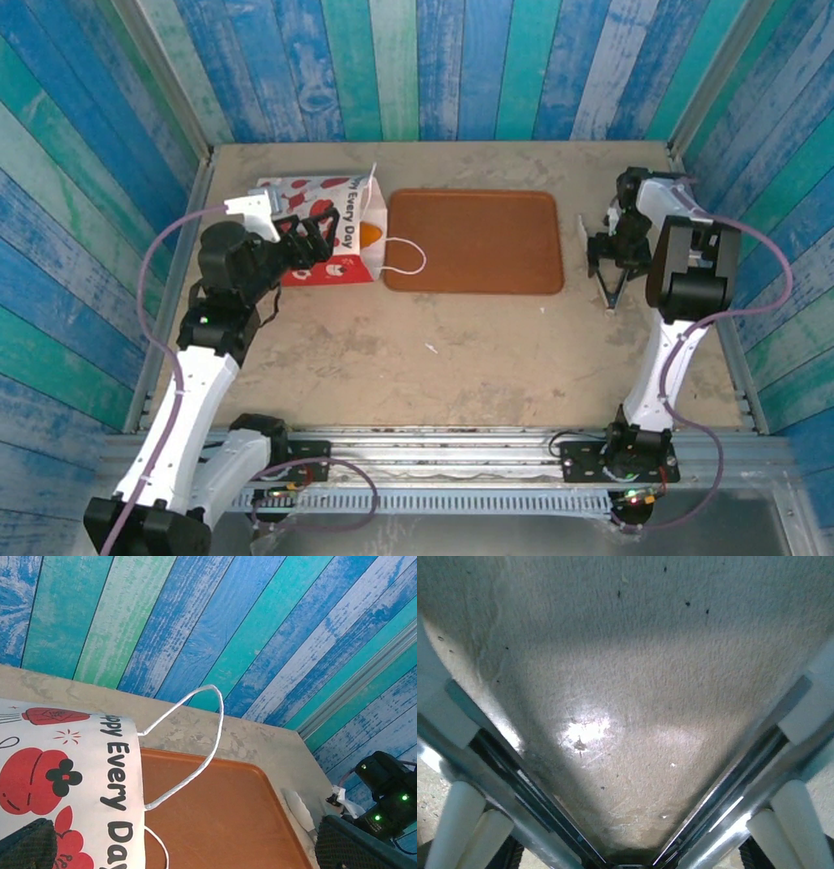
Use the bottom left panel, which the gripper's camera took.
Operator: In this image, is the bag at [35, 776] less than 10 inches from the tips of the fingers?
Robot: Yep
